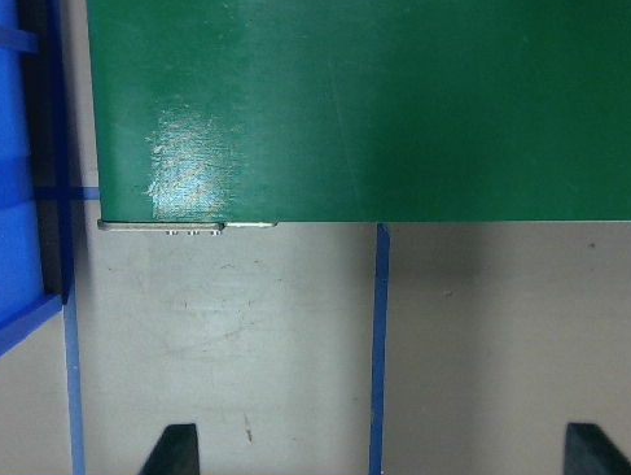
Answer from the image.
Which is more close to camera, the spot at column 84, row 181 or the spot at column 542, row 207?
The spot at column 542, row 207 is closest.
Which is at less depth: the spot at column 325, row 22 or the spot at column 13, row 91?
The spot at column 325, row 22 is closer to the camera.
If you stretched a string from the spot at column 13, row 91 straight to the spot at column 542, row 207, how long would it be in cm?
About 36.5 centimeters apart.
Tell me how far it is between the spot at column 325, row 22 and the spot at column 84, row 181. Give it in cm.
My estimate is 21.9 centimeters.
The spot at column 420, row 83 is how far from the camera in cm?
Roughly 36.5 centimeters.
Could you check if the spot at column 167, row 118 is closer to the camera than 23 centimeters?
nope
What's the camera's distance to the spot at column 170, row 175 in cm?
It's 38.1 centimeters away.
